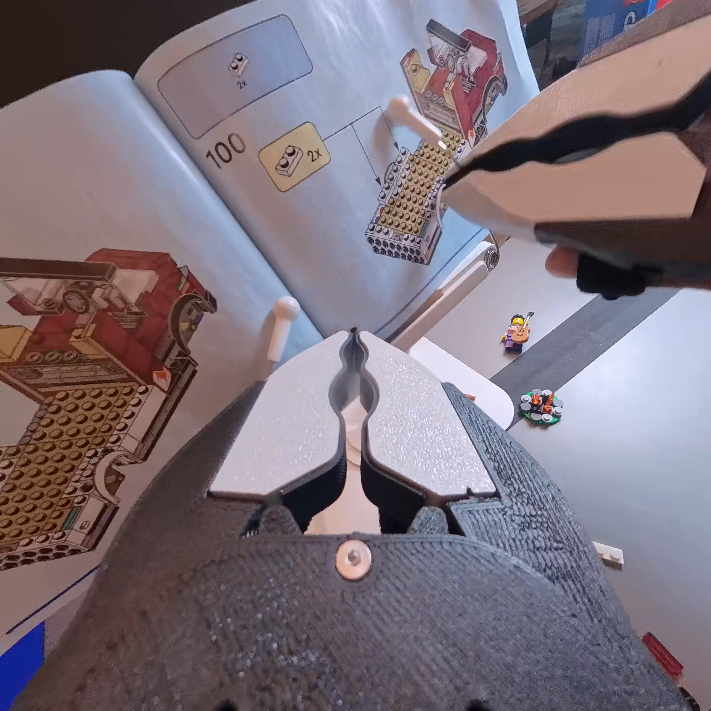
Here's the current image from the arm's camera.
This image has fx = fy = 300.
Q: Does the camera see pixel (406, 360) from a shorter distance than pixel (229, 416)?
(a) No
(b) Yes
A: (a)
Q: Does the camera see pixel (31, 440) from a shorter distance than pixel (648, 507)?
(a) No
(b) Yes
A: (b)
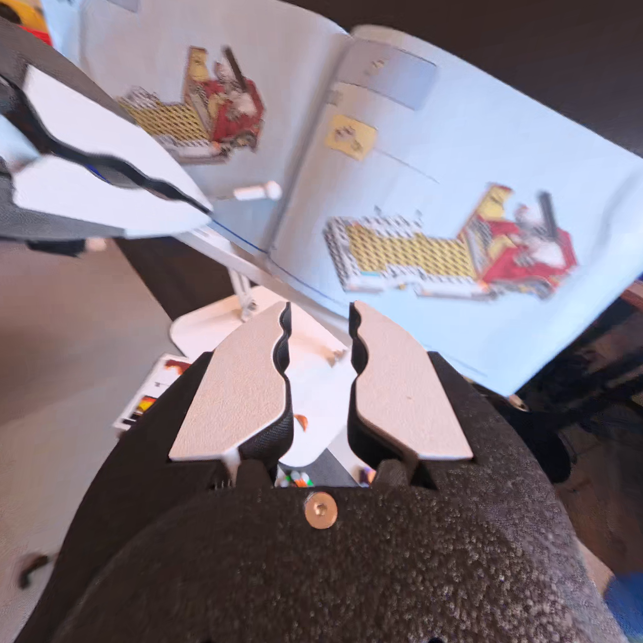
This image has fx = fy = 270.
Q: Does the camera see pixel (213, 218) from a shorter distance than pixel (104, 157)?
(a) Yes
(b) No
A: (b)
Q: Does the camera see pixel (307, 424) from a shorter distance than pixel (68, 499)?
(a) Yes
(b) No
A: (b)
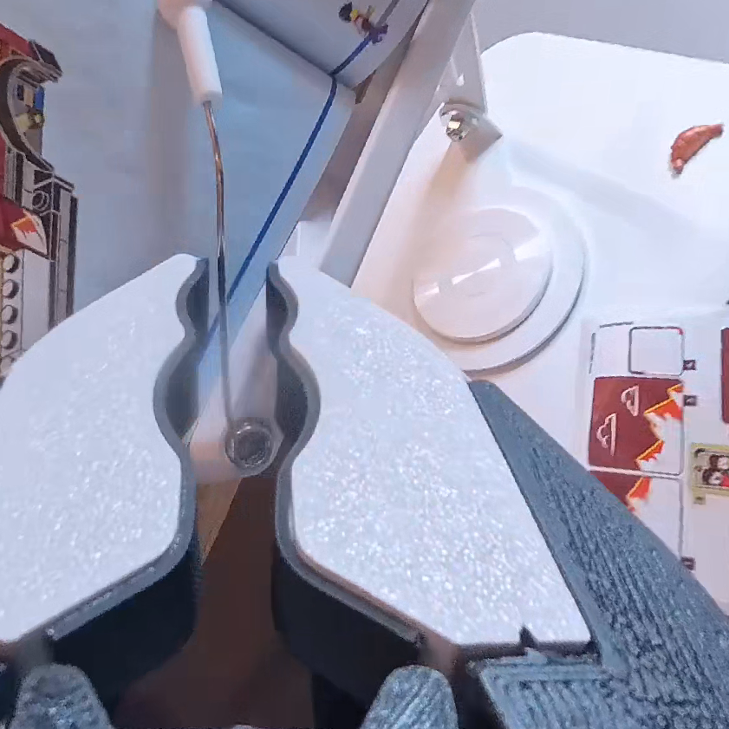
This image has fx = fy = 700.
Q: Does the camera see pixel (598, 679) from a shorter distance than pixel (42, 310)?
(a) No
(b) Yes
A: (b)
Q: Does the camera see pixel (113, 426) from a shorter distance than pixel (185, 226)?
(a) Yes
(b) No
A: (a)
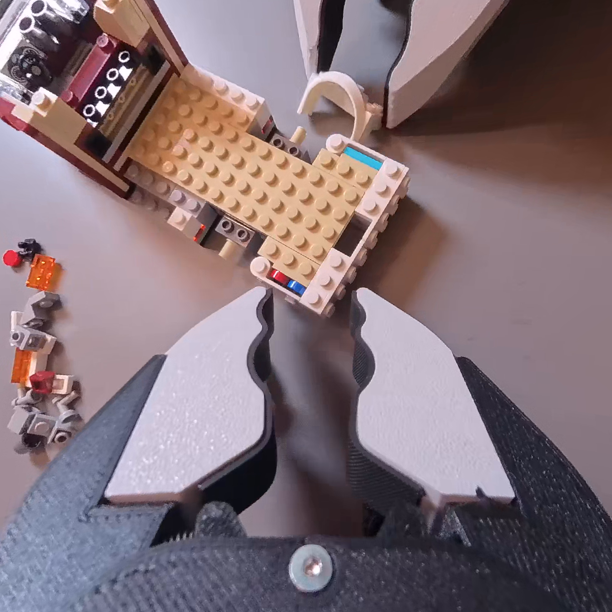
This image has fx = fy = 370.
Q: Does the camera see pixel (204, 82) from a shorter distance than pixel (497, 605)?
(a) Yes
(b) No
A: (b)
